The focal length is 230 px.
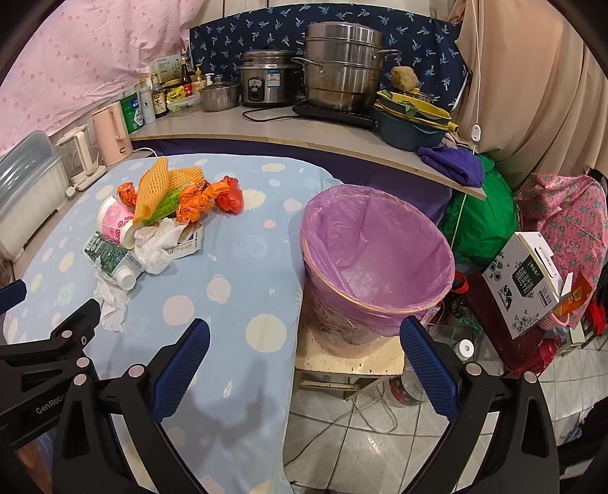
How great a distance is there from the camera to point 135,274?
0.276 m

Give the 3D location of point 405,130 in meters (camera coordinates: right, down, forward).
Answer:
(0.271, -0.338, 0.532)

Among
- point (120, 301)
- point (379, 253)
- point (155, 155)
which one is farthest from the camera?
point (155, 155)

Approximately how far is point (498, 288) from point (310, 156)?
736 millimetres

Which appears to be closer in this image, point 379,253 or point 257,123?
point 379,253

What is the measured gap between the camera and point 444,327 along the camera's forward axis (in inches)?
40.46

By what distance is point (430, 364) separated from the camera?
0.074 m

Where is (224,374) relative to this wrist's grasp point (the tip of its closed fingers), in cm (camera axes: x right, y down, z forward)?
(-9.2, 9.7, 9.9)

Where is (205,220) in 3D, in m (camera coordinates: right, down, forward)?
(-0.174, -0.060, 0.382)

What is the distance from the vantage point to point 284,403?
0.725 feet

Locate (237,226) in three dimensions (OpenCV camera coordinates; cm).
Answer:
(-11.3, -4.8, 37.8)

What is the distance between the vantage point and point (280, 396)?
0.735 ft

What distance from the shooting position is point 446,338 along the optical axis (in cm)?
98.1

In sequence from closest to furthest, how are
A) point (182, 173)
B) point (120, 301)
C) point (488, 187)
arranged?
point (120, 301), point (182, 173), point (488, 187)

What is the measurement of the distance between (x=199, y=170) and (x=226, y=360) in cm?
34.1

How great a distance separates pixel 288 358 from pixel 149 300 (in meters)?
0.207

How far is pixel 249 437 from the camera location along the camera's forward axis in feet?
0.608

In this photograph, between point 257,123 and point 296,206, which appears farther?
point 257,123

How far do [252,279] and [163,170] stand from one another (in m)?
0.248

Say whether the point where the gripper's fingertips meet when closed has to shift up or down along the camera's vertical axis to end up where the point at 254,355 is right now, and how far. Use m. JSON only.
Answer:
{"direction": "down", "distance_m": 0.078}

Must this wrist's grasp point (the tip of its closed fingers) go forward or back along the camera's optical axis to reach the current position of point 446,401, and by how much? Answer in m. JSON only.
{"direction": "back", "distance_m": 0.071}

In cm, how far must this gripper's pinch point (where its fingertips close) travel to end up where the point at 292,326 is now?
16.2

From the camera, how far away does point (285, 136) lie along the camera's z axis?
584mm

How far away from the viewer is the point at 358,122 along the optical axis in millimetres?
663

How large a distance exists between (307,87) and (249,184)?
1.634 ft

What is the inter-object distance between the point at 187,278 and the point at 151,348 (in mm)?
113

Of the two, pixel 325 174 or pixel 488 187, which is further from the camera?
pixel 488 187
